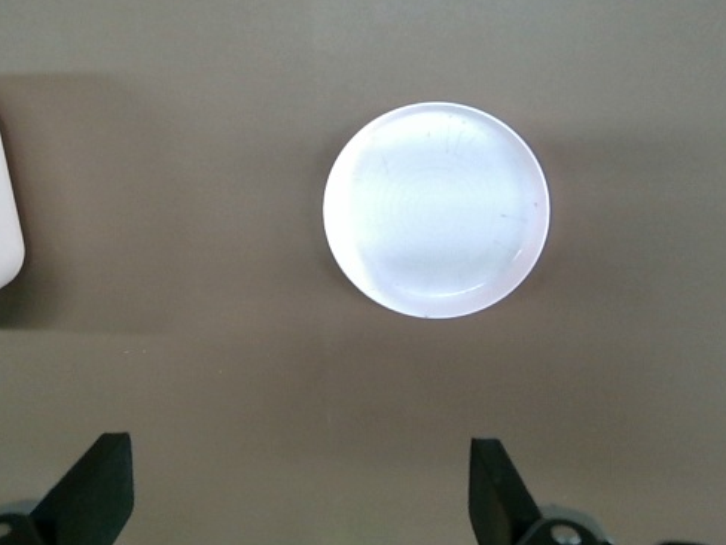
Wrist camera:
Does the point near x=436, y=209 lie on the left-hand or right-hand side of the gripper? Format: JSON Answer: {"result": "right"}
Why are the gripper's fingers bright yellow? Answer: The gripper's fingers aren't yellow; they are black or very dark.
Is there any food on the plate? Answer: No, the plate is empty.
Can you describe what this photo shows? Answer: A round, whitish plate sits on a plain brownish-grey surface with soft shadows around it. Part of a white object with a rounded corner shows at the left edge. Two dark gripper fingers reach in from the bottom.
